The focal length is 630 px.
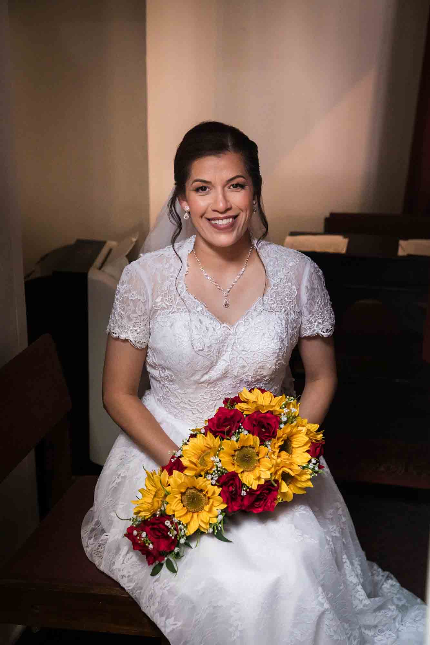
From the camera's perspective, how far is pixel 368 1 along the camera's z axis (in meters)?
4.93

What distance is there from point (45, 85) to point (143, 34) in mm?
1597

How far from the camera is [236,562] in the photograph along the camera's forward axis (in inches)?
55.9

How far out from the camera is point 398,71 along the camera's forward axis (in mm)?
4965

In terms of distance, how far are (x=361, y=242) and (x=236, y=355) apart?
226cm

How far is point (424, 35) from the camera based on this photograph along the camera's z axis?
491 centimetres

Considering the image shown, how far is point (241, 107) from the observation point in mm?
4953

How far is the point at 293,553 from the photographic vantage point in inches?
56.2

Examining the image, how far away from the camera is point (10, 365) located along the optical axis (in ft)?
5.61

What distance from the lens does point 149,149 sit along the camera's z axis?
15.6ft

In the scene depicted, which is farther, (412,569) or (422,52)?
(422,52)

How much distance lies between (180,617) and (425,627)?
649mm

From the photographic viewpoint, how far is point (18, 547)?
213 cm

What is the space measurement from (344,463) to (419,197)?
2642 millimetres

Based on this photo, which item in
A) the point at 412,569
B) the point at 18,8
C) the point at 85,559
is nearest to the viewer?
the point at 85,559

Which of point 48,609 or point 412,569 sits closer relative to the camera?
point 48,609

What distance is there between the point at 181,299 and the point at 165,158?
3.19 meters

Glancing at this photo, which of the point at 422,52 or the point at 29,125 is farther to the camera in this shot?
the point at 422,52

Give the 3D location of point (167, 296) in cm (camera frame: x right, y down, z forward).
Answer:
(-13, -7, 177)

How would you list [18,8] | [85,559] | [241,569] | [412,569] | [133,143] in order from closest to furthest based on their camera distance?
[241,569], [85,559], [412,569], [18,8], [133,143]

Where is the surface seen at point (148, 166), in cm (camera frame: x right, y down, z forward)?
(-49, -116, 470)

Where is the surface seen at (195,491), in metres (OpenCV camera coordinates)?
(-0.04, 0.38, 1.42)

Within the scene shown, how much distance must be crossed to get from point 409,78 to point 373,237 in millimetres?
1772
